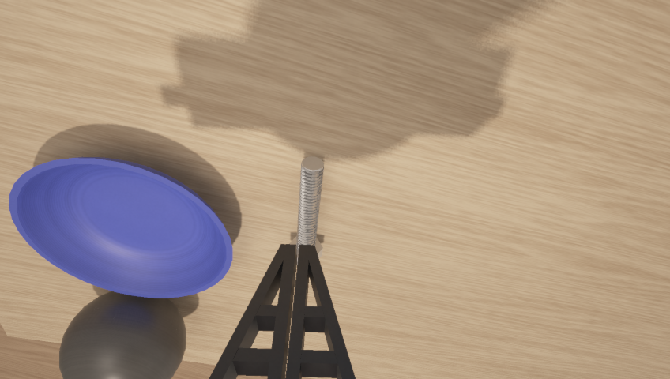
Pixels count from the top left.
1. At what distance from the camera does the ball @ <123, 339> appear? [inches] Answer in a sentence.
Measured from the camera, the ball @ <123, 339> is 7.9 inches away.
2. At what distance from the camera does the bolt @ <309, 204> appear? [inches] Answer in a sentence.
Measured from the camera, the bolt @ <309, 204> is 6.9 inches away.
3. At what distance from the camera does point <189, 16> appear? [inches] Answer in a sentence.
Measured from the camera, point <189, 16> is 5.3 inches away.
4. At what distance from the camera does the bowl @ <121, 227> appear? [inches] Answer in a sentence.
Measured from the camera, the bowl @ <121, 227> is 7.9 inches away.
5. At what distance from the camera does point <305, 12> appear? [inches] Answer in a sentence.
Measured from the camera, point <305, 12> is 5.2 inches away.
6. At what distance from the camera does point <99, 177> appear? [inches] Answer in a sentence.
Measured from the camera, point <99, 177> is 7.0 inches away.
